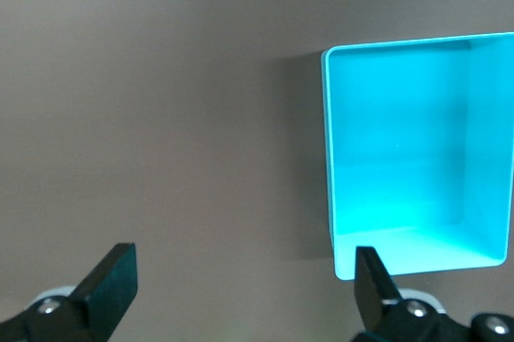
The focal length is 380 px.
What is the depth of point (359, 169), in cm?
53.0
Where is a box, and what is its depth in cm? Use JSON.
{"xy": [489, 147], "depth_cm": 48.1}
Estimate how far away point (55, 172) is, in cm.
51.2
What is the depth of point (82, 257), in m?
0.541
